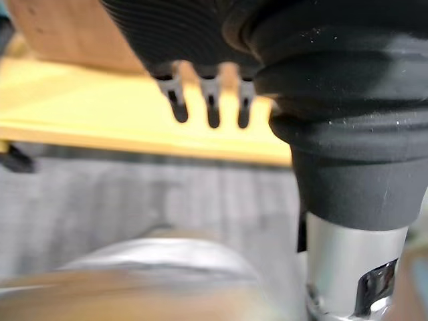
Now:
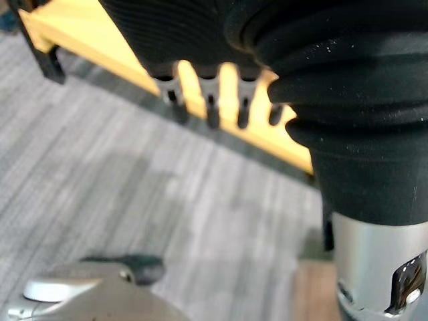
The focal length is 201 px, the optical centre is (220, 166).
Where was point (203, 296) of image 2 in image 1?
out of view
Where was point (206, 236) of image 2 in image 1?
[250, 270]
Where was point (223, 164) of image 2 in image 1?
[236, 186]
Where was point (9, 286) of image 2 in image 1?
out of view
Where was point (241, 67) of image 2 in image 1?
on the gripper
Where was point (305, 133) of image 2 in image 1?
on the gripper
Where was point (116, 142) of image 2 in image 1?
[119, 212]
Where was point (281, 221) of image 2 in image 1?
hidden
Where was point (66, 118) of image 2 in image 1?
[54, 208]
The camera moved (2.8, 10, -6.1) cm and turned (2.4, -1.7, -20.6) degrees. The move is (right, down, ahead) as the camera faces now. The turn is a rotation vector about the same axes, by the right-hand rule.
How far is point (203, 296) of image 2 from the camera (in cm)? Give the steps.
Same point in image 1: out of view, so can't triangulate
Estimated depth ≈ 50.2 cm
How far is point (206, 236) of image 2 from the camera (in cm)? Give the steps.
Same point in image 1: (250, 270)
Lens distortion: small
With the camera's turn undone = (250, 270) rotated by (-2.4, 1.7, 20.6) degrees = (216, 286)
Parallax in y = 286 - 236 = 50 px
Pixels from centre = 286 - 166 = 120 px
Depth = (focal length * move down - pixels from centre * move ahead) / parallax = (201 * 10 - 120 * (-6.1)) / 50 = (2010 - (-732)) / 50 = 2742 / 50 = 54.8 cm
